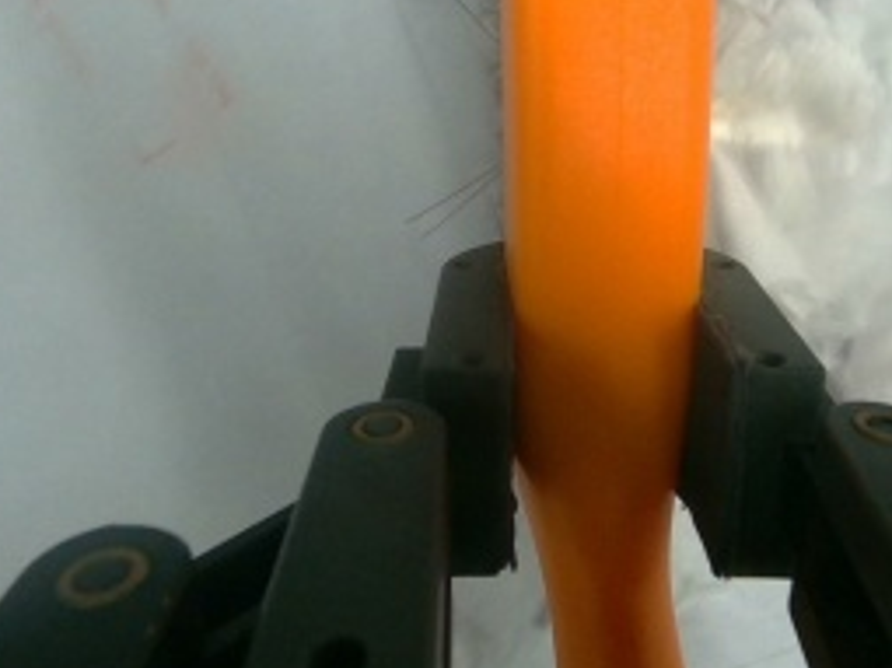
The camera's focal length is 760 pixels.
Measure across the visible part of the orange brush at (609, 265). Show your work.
True span: about 2.1 cm
Opposite edges: (512, 265), (697, 265)
Span in pixels = 697 - 512 = 185 px
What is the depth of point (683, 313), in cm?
8.8
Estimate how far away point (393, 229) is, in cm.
15.6
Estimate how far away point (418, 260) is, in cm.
15.6
